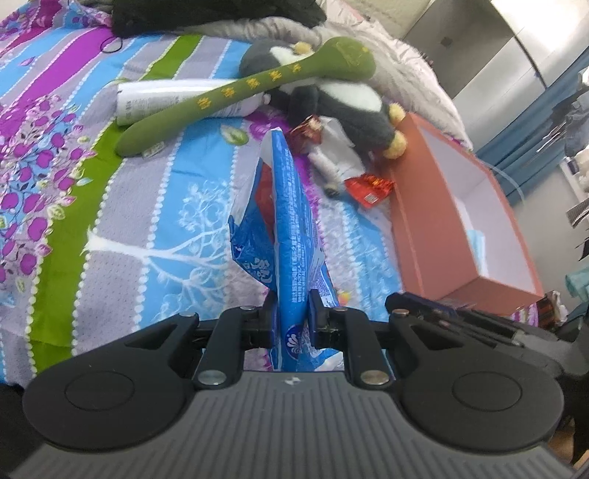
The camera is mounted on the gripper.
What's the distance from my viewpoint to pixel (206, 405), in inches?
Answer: 1.9 inches.
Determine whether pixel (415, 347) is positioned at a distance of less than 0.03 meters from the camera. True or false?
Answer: False.
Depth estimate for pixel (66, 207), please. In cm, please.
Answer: 20.3 centimeters.
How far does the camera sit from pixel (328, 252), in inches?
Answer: 13.2 inches.
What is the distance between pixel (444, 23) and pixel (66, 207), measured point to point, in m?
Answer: 2.465 meters.
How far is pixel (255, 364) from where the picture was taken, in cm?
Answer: 21.9 centimeters.
